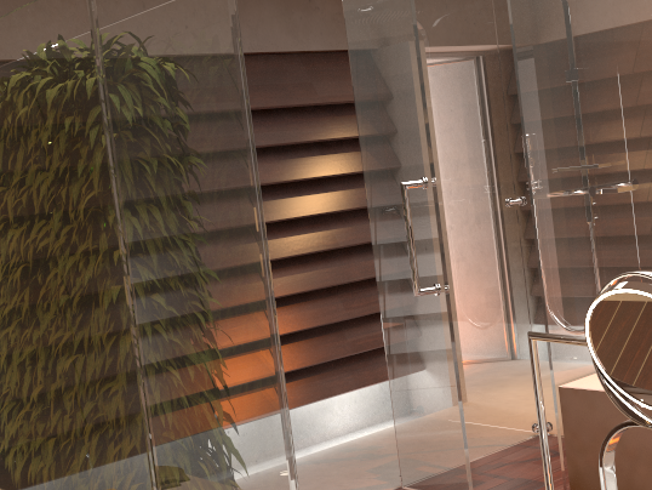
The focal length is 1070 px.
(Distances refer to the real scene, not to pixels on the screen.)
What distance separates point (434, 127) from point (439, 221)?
1.17 m

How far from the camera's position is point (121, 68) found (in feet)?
7.28

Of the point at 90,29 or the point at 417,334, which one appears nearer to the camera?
the point at 90,29

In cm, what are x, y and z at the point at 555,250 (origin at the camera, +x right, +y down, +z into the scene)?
(82, 2, 383)

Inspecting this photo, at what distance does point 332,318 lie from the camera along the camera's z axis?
562 cm

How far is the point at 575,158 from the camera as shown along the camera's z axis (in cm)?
391

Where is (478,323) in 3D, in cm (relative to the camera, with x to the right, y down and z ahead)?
(69, 35, 483)

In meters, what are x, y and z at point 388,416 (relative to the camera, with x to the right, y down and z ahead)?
(0.35, 0.96, 6.06)

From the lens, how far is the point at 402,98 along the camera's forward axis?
149 inches

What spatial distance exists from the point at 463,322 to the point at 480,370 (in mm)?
245

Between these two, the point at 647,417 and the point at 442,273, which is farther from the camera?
the point at 442,273

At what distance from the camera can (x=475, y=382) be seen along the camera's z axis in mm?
4812

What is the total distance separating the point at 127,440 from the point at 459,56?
2.97m

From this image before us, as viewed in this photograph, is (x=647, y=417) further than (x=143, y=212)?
No

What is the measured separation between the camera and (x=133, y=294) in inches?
87.6

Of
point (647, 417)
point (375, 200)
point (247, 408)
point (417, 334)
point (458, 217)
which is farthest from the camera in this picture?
point (458, 217)

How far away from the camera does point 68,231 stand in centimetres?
241

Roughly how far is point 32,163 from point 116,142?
40cm

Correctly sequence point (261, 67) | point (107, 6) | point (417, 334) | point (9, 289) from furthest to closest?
point (261, 67) > point (417, 334) > point (9, 289) > point (107, 6)

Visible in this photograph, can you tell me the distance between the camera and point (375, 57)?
159 inches

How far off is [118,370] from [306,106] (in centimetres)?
351

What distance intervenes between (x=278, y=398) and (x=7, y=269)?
791 millimetres

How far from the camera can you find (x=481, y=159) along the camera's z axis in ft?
16.0
